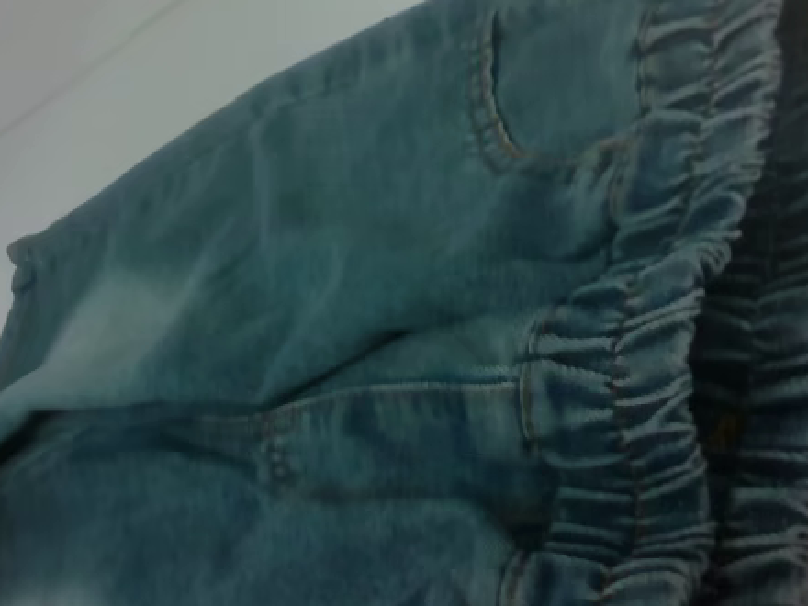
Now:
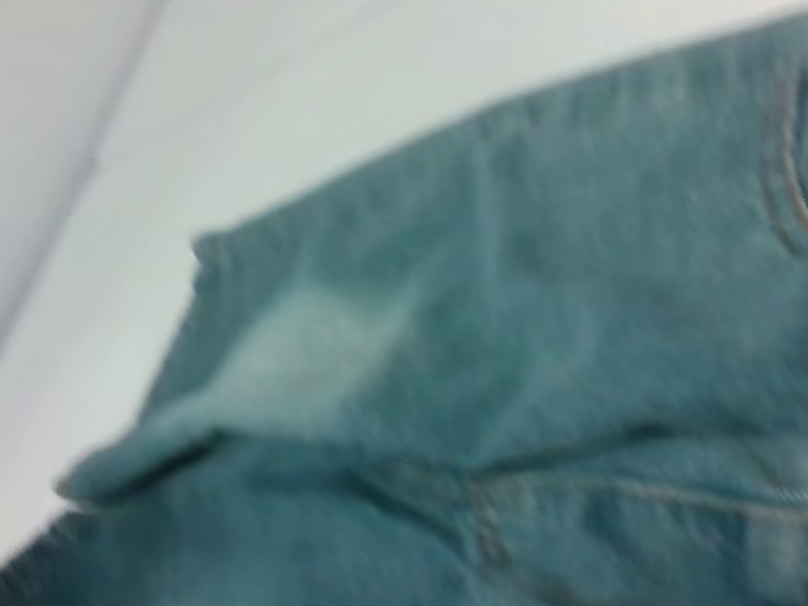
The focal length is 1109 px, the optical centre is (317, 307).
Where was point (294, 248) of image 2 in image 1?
[103, 239]
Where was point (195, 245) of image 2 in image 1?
[13, 254]
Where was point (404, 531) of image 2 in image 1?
[207, 470]
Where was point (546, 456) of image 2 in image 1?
[314, 378]
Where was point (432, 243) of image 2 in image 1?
[219, 213]
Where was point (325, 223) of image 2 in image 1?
[129, 211]
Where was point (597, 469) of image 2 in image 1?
[353, 379]
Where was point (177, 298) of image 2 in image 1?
[2, 306]
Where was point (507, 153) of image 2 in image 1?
[276, 124]
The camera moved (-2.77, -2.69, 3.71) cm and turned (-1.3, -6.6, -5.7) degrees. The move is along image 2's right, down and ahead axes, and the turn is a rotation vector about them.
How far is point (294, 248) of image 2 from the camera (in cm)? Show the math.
Same point in image 1: (103, 239)
Lens distortion: small
Without the rotation = (103, 239) rotated by (1.3, 6.6, 5.7) degrees = (242, 201)
Parallax in x = 242 - 294 = -52 px
Pixels from centre = 242 - 317 = -75 px
Depth = (focal length * move right - pixels from centre * move ahead) / parallax = (1109 * (-2.77) - (-75) * 3.71) / (-52) = (-3071.93 - (-278.25)) / (-52) = -2793.68 / (-52) = 53.7 cm
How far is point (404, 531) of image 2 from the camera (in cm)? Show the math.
Same point in image 1: (207, 470)
Lens distortion: small
Without the rotation = (207, 470) rotated by (1.3, 6.6, 5.7) degrees = (321, 438)
Parallax in y = 438 - 531 = -93 px
Pixels from centre = 438 - 307 = 131 px
Depth = (focal length * move down - pixels from centre * move ahead) / parallax = (1109 * (-2.69) - 131 * 3.71) / (-93) = (-2983.21 - 486.01) / (-93) = -3469.22 / (-93) = 37.3 cm
